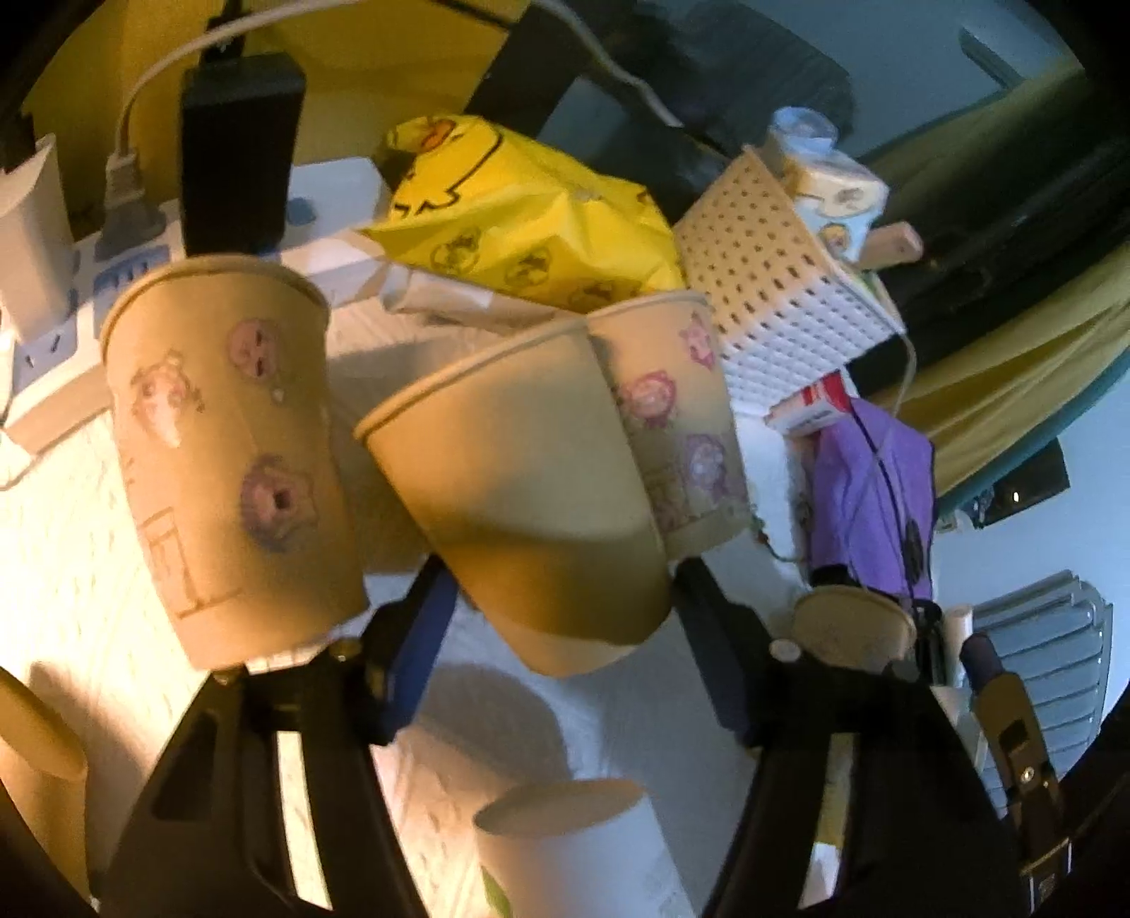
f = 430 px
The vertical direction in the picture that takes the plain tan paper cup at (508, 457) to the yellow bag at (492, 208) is up.
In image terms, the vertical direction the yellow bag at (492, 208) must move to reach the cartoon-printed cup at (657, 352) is down.
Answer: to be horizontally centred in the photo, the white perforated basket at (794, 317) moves left.
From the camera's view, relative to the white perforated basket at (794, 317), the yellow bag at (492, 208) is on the left.
